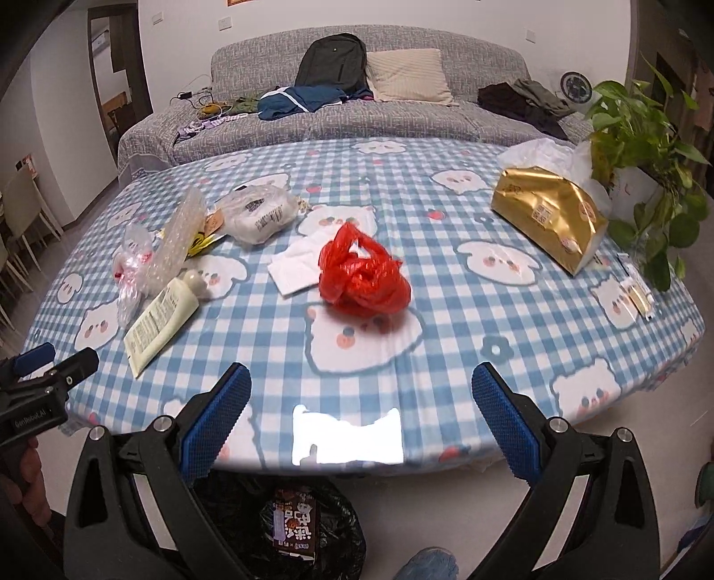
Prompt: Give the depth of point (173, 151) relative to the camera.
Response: About 836 millimeters.

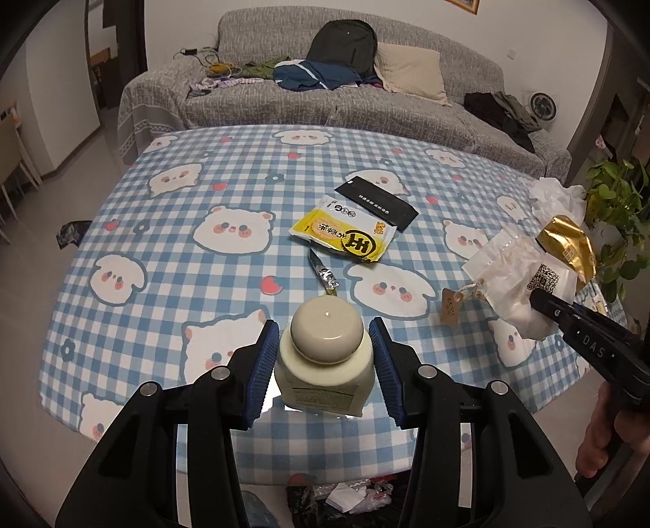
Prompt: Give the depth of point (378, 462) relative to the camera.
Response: About 165 millimeters.

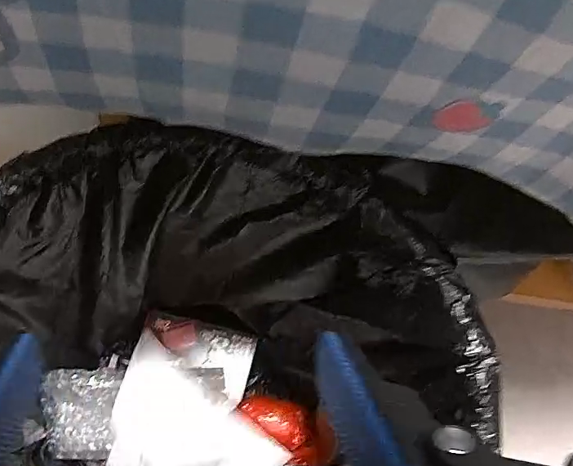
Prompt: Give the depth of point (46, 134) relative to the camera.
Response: About 222 millimeters.

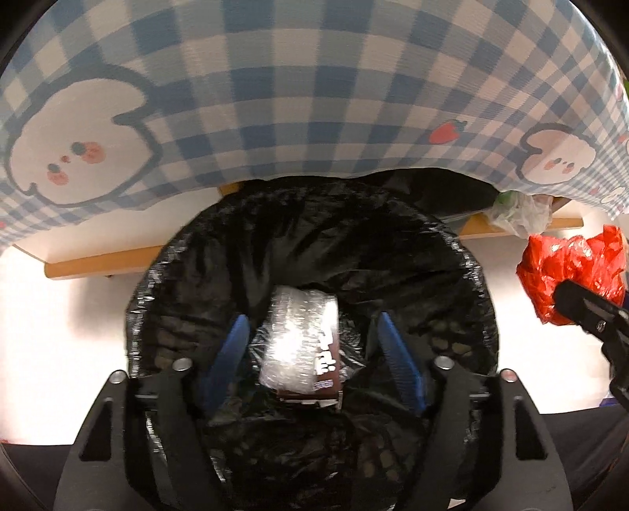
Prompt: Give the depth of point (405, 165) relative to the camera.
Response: About 136 millimeters.

